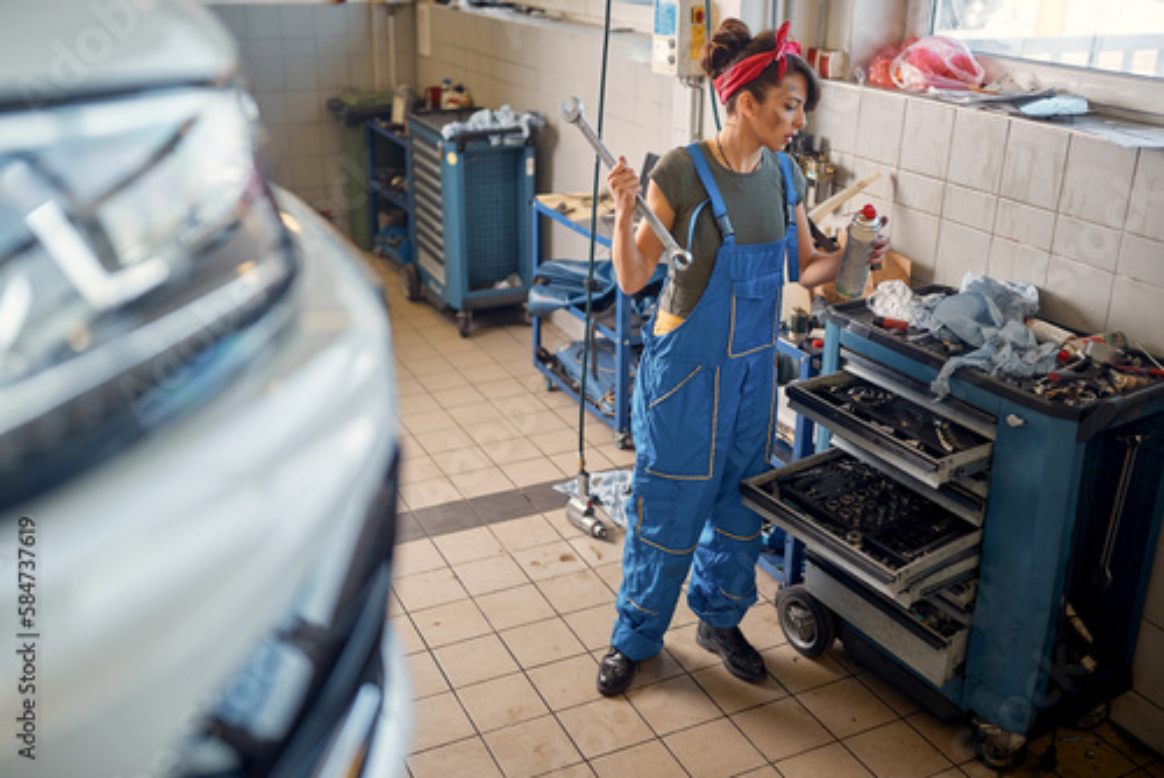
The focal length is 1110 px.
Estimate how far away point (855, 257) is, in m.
2.85
